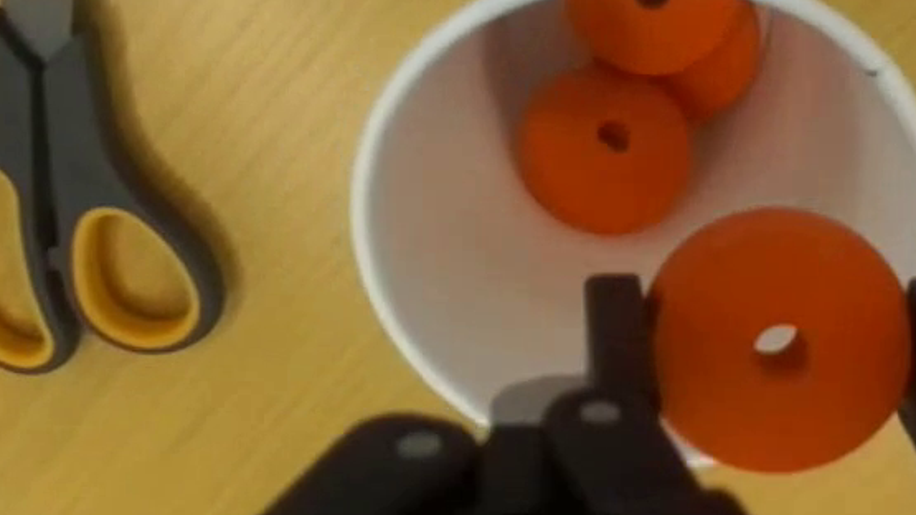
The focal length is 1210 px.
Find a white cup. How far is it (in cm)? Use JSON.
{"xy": [477, 268], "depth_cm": 21.6}
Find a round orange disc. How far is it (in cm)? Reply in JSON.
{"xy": [646, 28], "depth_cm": 24.1}
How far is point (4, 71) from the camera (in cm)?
28.5
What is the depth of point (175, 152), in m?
0.30
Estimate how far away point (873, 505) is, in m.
0.35
